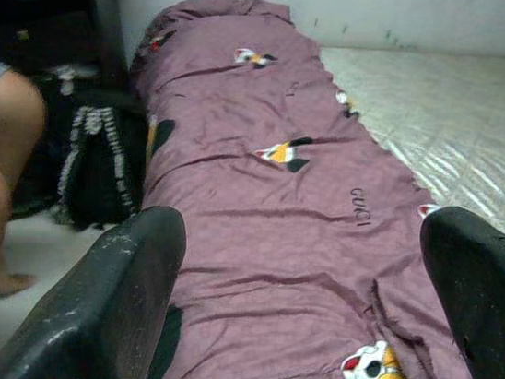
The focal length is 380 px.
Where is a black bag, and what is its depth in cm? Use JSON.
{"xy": [103, 172], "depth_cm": 101.3}
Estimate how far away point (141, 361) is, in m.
0.075
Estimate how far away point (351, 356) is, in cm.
43.7
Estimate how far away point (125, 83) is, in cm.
112.4
